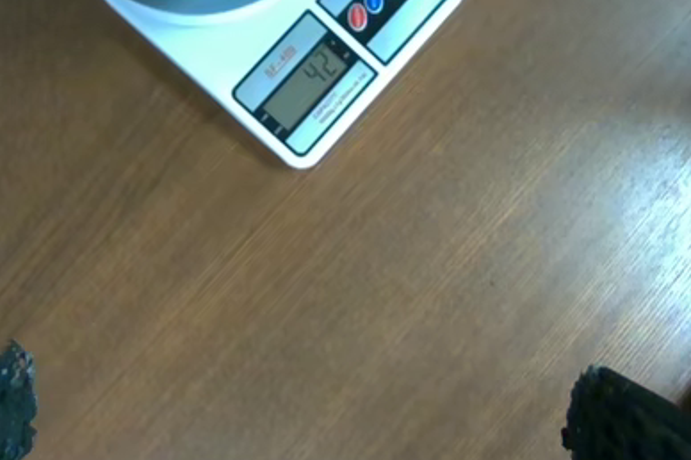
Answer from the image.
lateral gap from the gripper to the white scale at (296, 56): Left by 8 millimetres
